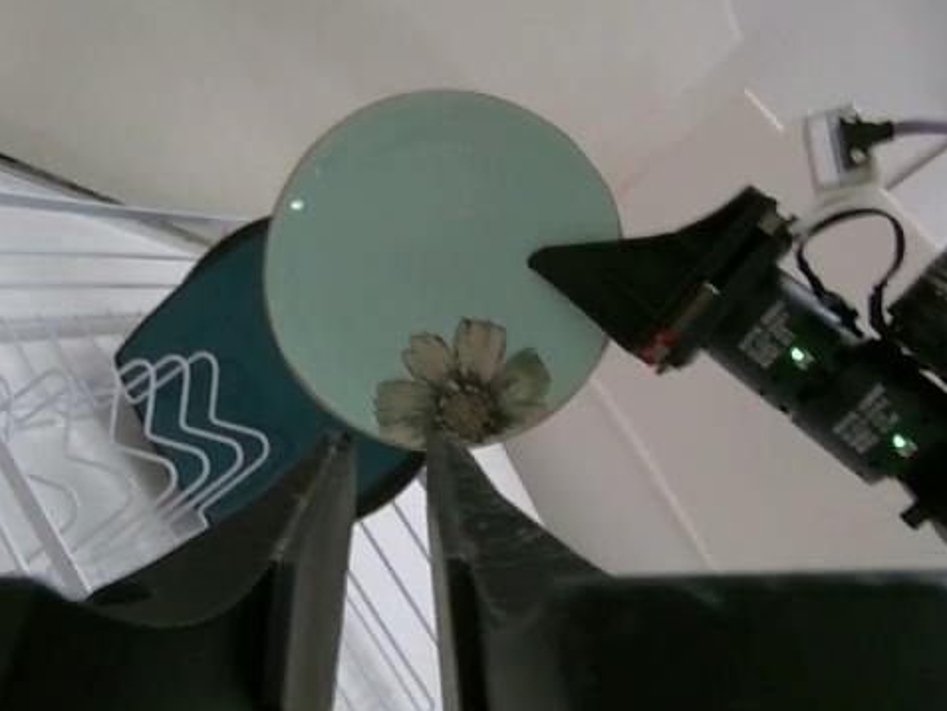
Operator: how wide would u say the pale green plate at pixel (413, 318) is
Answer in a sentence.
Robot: I'd put it at 15.5 cm.
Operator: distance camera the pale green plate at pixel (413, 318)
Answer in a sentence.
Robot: It's about 43.3 cm away.
